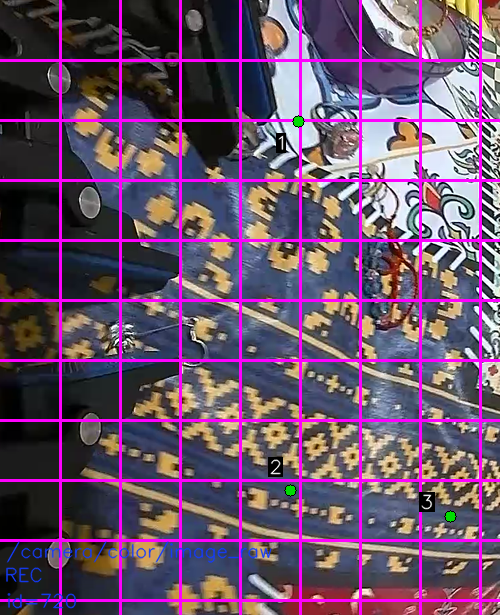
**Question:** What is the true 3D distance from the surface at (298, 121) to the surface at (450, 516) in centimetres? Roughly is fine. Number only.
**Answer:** 18

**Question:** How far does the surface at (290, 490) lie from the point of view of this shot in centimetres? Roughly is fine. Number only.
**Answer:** 13

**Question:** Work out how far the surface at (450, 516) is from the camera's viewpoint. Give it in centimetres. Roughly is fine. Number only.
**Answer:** 14

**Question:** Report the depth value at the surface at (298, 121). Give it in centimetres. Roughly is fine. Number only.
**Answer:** 16

